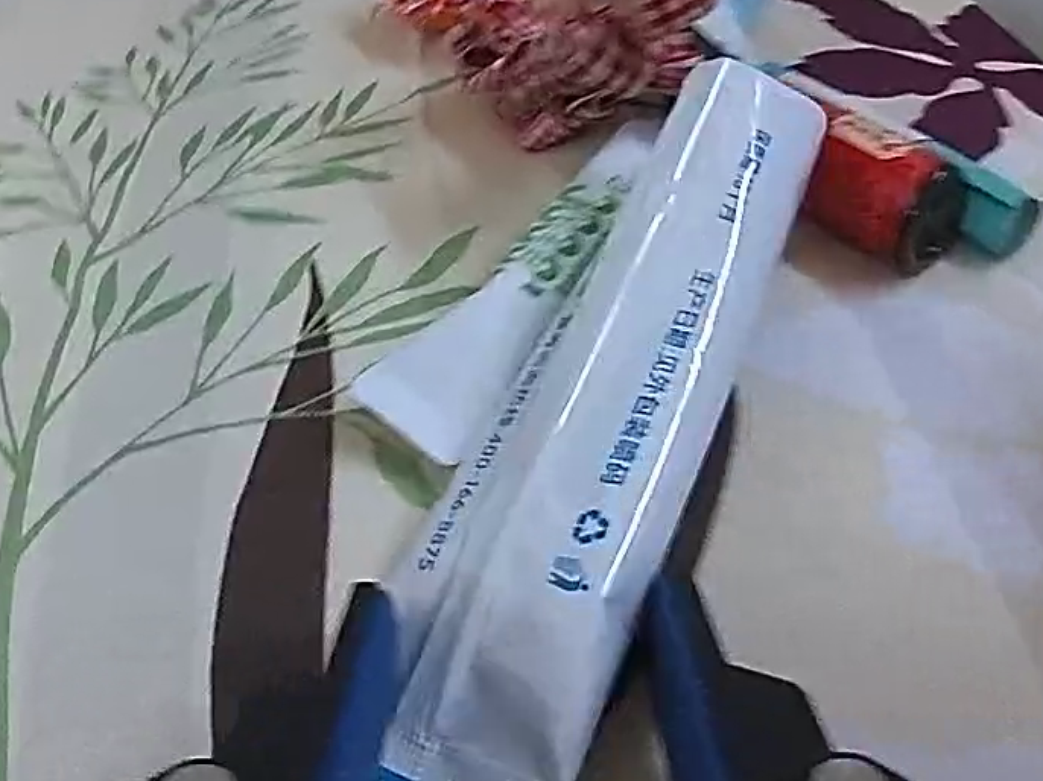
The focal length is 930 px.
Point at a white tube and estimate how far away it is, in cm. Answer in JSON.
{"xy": [510, 684], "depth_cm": 11.1}
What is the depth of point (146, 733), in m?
0.122
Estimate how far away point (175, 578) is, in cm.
14.1
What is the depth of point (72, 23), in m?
0.327
